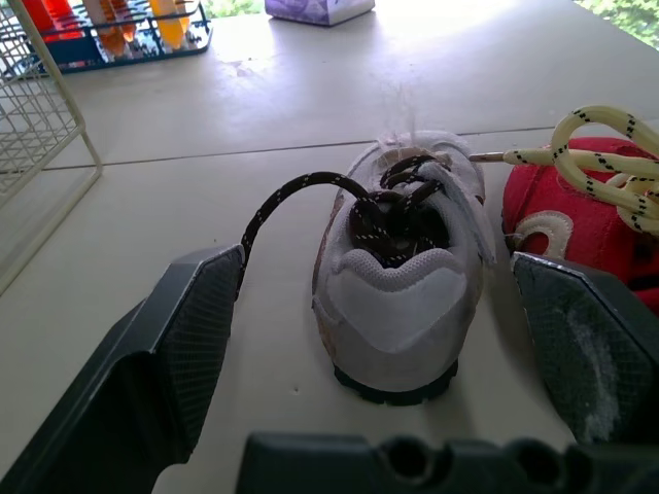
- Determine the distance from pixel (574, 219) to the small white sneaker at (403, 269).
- Taking depth into account, pixel (574, 219) and the small white sneaker at (403, 269) are 6.7 centimetres apart.
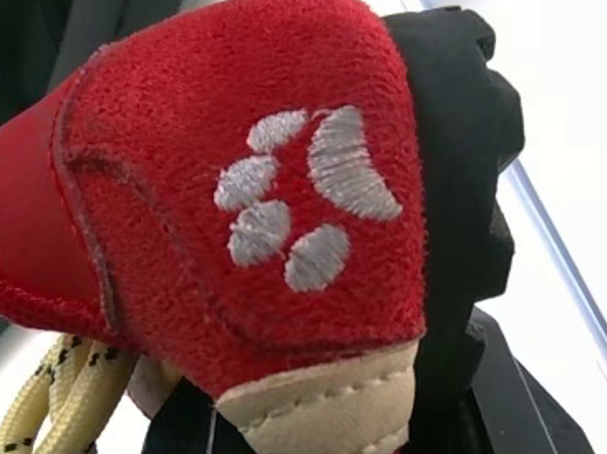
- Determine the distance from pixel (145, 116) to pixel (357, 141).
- Taking depth into account, pixel (145, 116) and pixel (357, 141) are 2.0 centimetres apart.
